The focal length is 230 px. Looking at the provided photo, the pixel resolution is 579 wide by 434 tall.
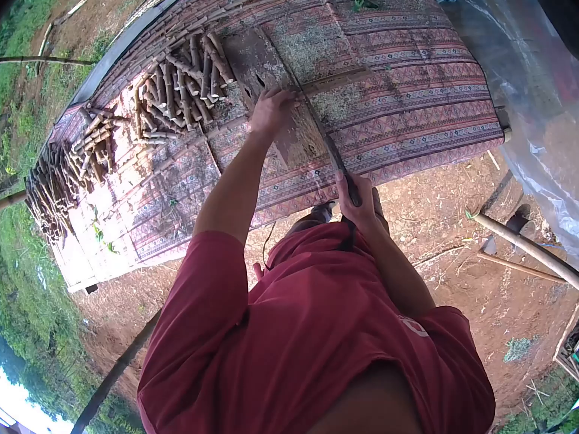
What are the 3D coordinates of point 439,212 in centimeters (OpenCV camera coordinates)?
(97.1, -3.7, 126.6)

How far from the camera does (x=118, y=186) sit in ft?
2.172

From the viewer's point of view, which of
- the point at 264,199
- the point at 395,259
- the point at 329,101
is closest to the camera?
the point at 395,259

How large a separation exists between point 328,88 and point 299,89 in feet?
0.228

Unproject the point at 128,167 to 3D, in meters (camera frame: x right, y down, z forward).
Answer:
(-0.540, -0.170, 0.626)

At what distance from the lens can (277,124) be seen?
1.550ft

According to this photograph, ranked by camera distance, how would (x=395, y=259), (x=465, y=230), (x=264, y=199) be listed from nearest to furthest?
(x=395, y=259) < (x=264, y=199) < (x=465, y=230)

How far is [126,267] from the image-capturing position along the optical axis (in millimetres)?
746

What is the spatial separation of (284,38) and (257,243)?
46.02 inches

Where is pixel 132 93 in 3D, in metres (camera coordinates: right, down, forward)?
(-0.512, -0.408, 0.540)

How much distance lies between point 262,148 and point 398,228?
3.838 feet

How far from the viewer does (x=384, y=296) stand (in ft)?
1.080

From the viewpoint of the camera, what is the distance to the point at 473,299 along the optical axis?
4.331 feet

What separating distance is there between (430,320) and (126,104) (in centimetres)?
100.6

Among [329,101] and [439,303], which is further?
[439,303]

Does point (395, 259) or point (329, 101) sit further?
point (329, 101)

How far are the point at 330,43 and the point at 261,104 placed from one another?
0.877 ft

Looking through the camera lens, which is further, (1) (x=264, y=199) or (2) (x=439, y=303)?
(2) (x=439, y=303)

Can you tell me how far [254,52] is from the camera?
479mm

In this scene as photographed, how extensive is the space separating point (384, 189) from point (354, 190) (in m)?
0.947

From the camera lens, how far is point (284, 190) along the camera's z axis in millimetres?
612

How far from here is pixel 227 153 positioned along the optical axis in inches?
23.55

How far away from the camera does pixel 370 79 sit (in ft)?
1.609
